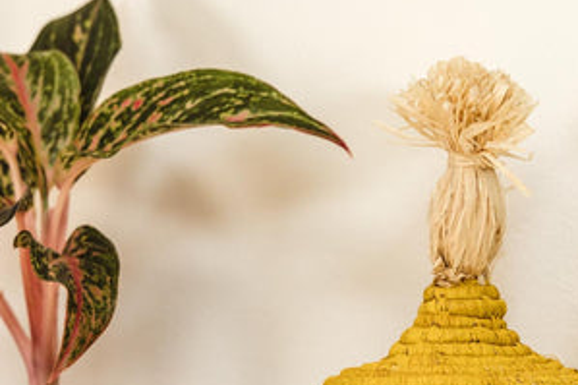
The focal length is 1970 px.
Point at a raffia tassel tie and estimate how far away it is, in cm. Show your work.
Location: (472, 159)
Edge pixels: (464, 59), (468, 277)
Apparent size = √((468 − 464)² + (277 − 59)²) = 218 px
Actual size ≈ 8.8 cm
Depth = focal length × actual size ÷ apparent size = 1970 × 8.8 ÷ 218 = 79.5 cm
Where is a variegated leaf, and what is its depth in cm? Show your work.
Location: (190, 111)
Edge pixels: (84, 122), (331, 130)
Apparent size = √((331 − 84)² + (130 − 122)²) = 247 px
Actual size ≈ 10.8 cm
Depth = focal length × actual size ÷ apparent size = 1970 × 10.8 ÷ 247 = 86.1 cm
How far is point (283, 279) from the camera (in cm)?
95.3
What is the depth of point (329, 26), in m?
0.941
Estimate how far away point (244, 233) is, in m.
0.968
